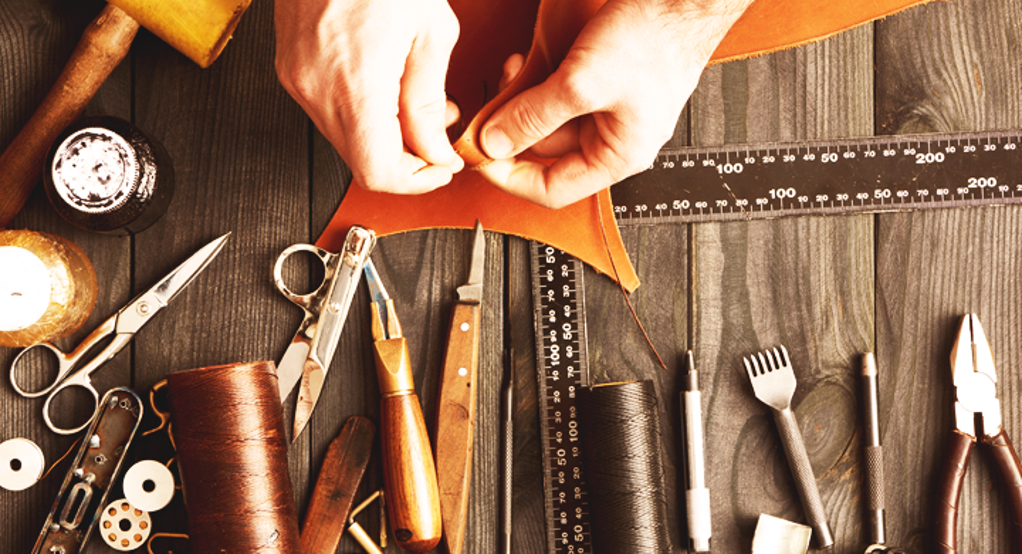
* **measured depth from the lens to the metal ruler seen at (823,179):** 40cm.
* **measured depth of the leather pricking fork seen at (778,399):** 40cm.
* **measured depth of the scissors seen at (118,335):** 39cm.
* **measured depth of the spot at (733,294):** 41cm.
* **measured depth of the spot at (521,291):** 41cm.
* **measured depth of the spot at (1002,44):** 41cm.
